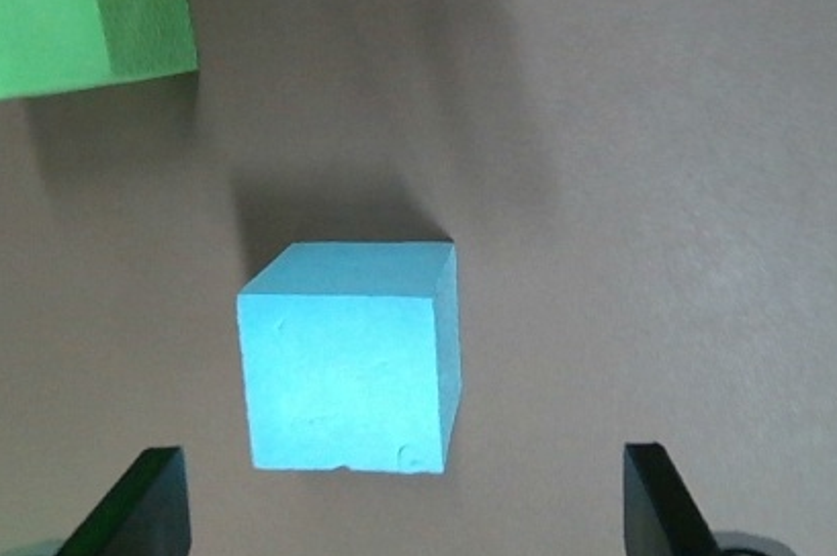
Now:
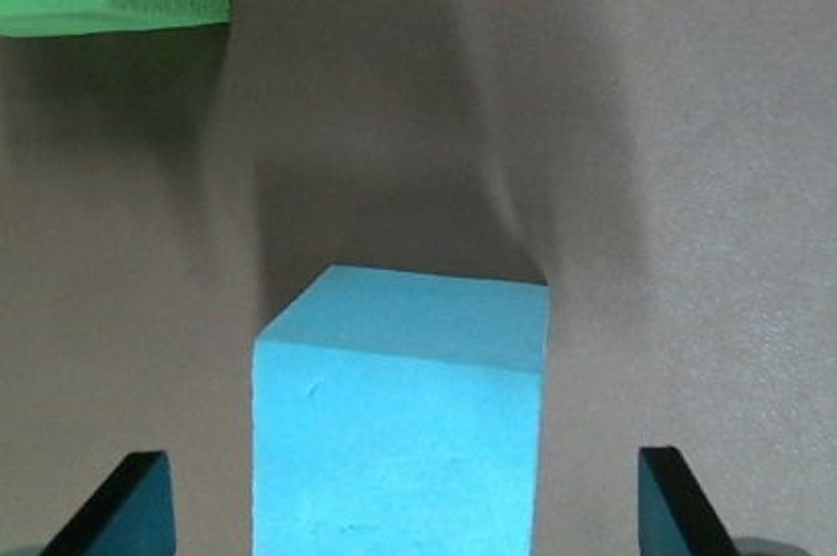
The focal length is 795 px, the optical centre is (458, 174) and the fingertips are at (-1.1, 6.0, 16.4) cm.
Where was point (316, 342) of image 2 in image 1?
[280, 292]
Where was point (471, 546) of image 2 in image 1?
[401, 422]
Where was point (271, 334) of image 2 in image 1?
[248, 289]
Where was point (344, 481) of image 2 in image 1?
[308, 386]
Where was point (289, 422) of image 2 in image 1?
[267, 348]
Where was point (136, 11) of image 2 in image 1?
[131, 74]
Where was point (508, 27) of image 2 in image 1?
[405, 55]
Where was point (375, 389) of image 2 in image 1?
[323, 320]
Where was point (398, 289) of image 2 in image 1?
[341, 254]
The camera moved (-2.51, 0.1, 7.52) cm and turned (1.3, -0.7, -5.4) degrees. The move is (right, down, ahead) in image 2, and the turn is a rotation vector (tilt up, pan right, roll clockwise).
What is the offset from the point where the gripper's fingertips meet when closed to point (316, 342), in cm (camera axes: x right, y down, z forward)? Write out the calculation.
Same point in image 1: (280, 292)
Lens distortion: small
With the camera's turn undone = (280, 292) rotated by (-1.3, 0.7, 5.4) degrees = (278, 293)
Disparity in y = 293 − 342 = -49 px
Pixels from centre = 293 − 174 = 119 px
Depth = (focal length × move down − pixels from centre × move ahead) ÷ disparity = (795 × 0.1 − 119 × 7.52) ÷ (-49) = (79.5 − 894.88) ÷ (-49) = -815.38 ÷ (-49) = 16.6 cm
Right of the camera = (x − centre x) × depth ÷ focal length = (316 − 458) × 16.6 ÷ 795 = -3.0 cm
Down from the camera = (y − centre y) × depth ÷ focal length = (342 − 174) × 16.6 ÷ 795 = 3.5 cm
Offset = (right, down, depth) − fingertips = (-3.0, 3.5, 16.6) − (-1.1, 6.0, 16.4) = (-1.9, -2.5, 0.2) cm
Would closing now pinch that exact spot? no
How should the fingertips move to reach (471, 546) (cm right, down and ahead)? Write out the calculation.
Same point in image 1: (401, 422)
Lens distortion: small
With the camera's turn undone = (401, 422) rotated by (-1.3, 0.7, 5.4) degrees = (386, 436)
Disparity in y = 436 − 546 = -110 px
Pixels from centre = 436 − 174 = 262 px
Depth = (focal length × move down − pixels from centre × move ahead) ÷ disparity = (795 × 0.1 − 262 × 7.52) ÷ (-110) = (79.5 − 1970.24) ÷ (-110) = -1890.74 ÷ (-110) = 17.2 cm
Right of the camera = (x − centre x) × depth ÷ focal length = (471 − 458) × 17.2 ÷ 795 = 0.3 cm
Down from the camera = (y − centre y) × depth ÷ focal length = (546 − 174) × 17.2 ÷ 795 = 8.0 cm
Offset = (right, down, depth) − fingertips = (0.3, 8.0, 17.2) − (-1.1, 6.0, 16.4) = (1.4, 2.0, 0.8) cm
Would closing now pinch that exact spot? no
